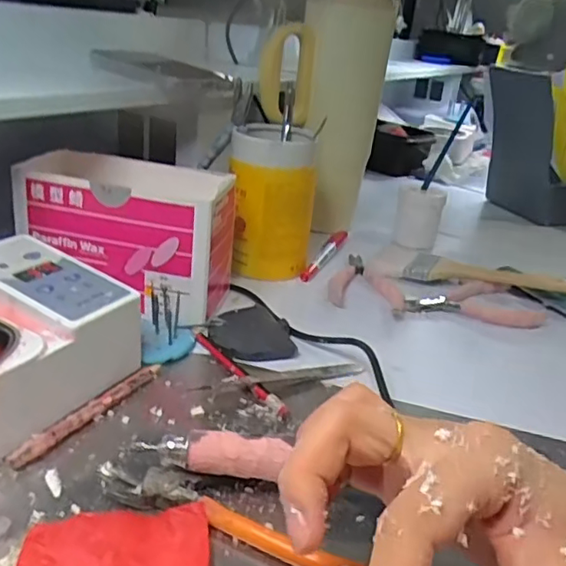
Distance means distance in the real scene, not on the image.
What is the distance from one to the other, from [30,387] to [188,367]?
0.390 ft

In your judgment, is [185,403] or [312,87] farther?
[312,87]

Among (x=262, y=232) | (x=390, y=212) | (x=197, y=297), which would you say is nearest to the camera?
(x=197, y=297)

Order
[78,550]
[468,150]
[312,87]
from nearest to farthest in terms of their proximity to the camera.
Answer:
[78,550] → [312,87] → [468,150]

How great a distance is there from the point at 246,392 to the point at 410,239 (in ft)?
1.210

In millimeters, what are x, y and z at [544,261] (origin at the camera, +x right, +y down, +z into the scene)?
(342, -29, 762)

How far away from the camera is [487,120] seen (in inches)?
51.66

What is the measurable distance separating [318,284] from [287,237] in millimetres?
53

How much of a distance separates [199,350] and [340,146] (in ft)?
1.112

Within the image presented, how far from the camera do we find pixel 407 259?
2.108 feet

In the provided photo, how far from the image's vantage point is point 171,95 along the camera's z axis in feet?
1.655

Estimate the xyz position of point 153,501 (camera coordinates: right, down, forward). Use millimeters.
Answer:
(-64, 109, 289)

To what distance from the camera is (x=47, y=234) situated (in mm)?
443

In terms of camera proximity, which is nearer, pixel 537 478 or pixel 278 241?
pixel 537 478

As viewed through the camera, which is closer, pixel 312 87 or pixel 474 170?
pixel 312 87

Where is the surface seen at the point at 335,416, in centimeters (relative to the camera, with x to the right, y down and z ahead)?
(1.8, 4.5, 19.7)

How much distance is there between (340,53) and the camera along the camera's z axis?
59.5 cm

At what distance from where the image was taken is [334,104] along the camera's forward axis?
0.635 m

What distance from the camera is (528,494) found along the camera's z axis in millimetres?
184

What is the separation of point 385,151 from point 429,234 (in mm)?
338

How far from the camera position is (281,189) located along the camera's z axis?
1.705 feet

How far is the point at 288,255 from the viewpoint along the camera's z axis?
0.551 m

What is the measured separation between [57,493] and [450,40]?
157.9 centimetres
